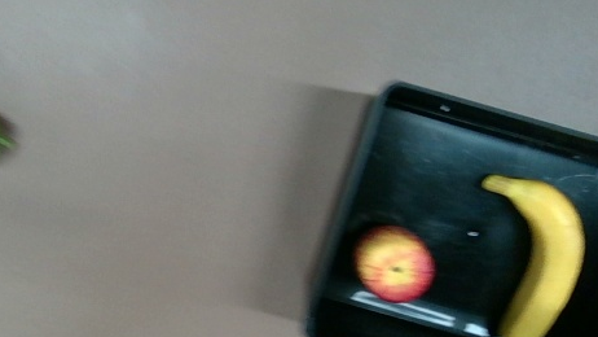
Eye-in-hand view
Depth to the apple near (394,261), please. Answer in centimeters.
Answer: 47.4cm or so.
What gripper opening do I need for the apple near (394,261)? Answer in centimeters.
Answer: The apple near (394,261): about 7.9cm.
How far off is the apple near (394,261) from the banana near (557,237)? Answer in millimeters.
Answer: ~168mm
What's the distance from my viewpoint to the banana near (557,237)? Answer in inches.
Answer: Its depth is about 19.2in.
